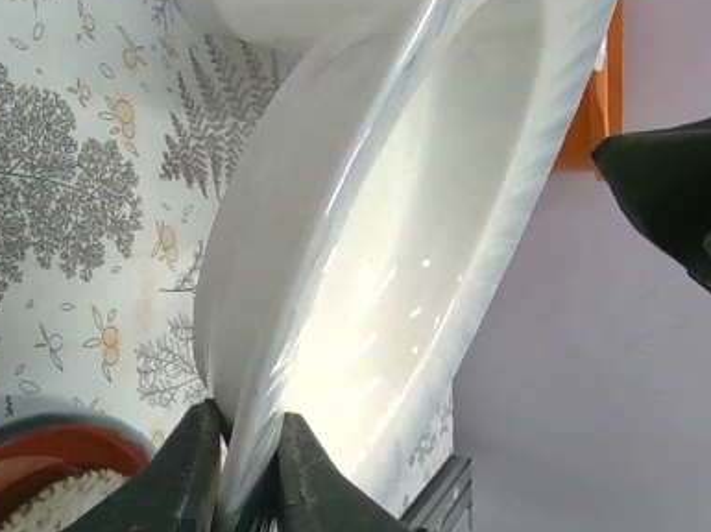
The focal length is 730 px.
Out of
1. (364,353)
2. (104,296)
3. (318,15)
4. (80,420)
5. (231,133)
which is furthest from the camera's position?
(231,133)

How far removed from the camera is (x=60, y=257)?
265 mm

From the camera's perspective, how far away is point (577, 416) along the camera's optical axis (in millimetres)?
836

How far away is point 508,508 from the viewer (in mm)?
879

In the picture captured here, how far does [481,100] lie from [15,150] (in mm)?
158

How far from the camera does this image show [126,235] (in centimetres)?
30.3

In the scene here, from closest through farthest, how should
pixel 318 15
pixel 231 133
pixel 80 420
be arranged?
pixel 80 420 < pixel 318 15 < pixel 231 133

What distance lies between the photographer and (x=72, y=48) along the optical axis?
0.908ft

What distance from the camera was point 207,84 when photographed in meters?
0.37

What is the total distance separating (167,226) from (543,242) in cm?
57.1

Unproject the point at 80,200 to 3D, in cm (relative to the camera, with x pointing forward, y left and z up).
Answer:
(27.7, 10.8, 2.6)

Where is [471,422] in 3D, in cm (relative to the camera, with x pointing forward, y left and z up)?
(87.7, -13.7, -18.7)

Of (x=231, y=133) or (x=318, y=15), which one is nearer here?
(x=318, y=15)

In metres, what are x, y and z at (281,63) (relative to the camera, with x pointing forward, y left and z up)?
(0.446, 0.046, 0.121)

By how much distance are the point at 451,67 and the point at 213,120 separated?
0.663 ft

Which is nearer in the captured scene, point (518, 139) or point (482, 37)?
point (482, 37)

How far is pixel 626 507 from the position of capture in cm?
82.9

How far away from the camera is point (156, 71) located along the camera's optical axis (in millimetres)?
327

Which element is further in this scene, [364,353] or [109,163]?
[109,163]

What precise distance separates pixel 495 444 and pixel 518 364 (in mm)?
102

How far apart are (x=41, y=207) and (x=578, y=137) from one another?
1.345ft

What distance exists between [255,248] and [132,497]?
5.4cm

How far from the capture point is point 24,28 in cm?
25.3
